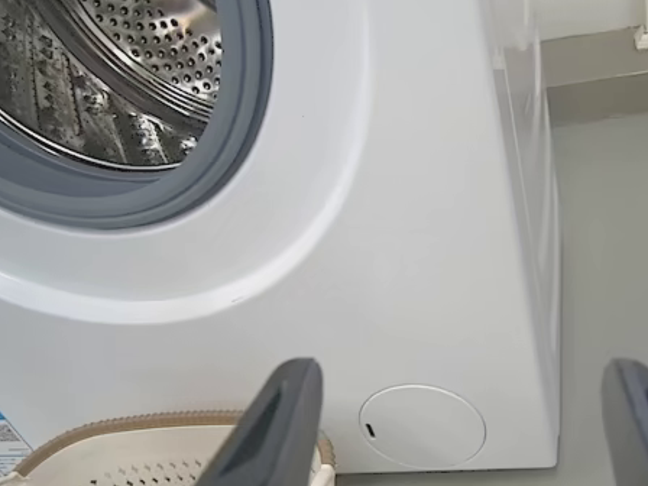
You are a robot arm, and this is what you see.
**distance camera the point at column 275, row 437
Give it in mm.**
It's roughly 85mm from the lens.

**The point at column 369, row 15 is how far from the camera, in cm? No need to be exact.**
About 40cm.

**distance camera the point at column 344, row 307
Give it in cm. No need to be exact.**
It's 51cm away.

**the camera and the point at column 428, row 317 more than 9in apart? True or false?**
True

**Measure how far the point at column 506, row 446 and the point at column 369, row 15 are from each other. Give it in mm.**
Best guess: 350mm.

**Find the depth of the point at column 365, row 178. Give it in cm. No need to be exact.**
About 45cm from the camera.

